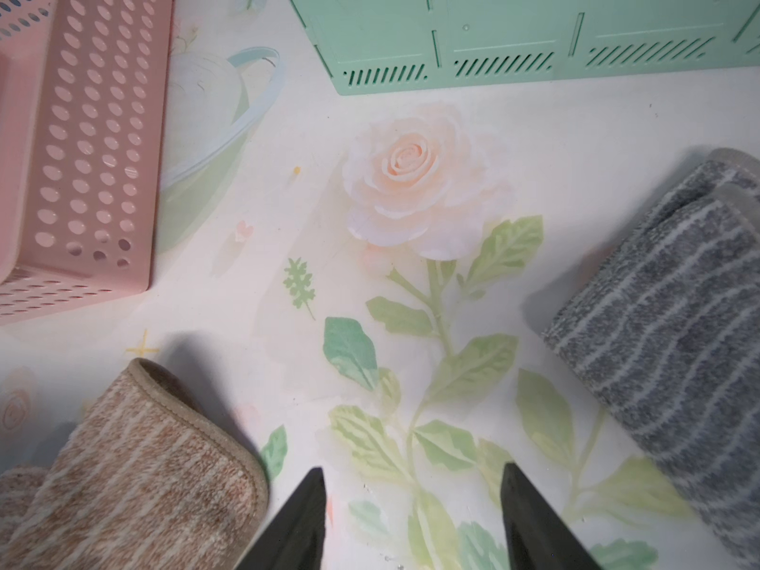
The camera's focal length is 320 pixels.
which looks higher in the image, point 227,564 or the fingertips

the fingertips

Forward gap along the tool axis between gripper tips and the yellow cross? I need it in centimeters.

14.3 cm

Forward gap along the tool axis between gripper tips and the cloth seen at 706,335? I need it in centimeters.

6.4 cm

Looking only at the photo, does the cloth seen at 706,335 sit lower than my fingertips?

no

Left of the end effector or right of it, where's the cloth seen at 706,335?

right

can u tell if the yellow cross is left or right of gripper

left

